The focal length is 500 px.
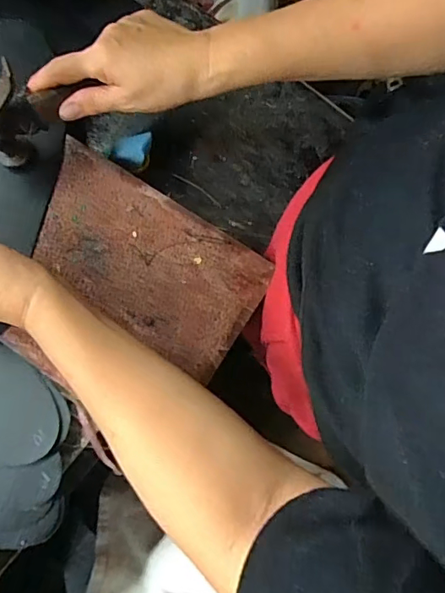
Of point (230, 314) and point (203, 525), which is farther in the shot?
point (230, 314)

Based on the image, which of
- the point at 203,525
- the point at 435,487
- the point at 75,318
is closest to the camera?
the point at 435,487

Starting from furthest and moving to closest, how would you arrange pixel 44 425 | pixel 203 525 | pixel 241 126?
1. pixel 241 126
2. pixel 44 425
3. pixel 203 525

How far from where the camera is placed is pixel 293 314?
1.251 feet

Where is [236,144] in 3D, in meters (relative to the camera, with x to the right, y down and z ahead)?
(0.012, -0.152, 0.474)

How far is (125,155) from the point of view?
0.438 m

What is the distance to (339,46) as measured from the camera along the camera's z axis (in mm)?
320

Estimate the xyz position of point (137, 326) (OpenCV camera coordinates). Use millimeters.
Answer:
(-73, 22, 419)

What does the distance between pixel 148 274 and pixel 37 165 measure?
0.140m

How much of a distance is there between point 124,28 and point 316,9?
136mm

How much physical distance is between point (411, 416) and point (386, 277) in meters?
0.094

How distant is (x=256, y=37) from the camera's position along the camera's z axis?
320 millimetres

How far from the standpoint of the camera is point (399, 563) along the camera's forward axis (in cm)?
20.1

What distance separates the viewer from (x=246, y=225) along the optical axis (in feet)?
1.552

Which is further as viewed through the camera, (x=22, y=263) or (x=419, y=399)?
(x=22, y=263)

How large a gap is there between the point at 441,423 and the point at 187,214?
288mm

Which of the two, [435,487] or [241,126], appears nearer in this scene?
[435,487]

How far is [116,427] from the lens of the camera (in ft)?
1.079

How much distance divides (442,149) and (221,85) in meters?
0.151

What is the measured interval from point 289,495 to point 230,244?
7.84 inches

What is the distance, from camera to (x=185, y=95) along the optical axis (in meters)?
0.342

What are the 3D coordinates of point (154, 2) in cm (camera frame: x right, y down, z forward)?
(-7.3, -31.9, 49.0)

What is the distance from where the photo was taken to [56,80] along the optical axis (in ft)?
1.126
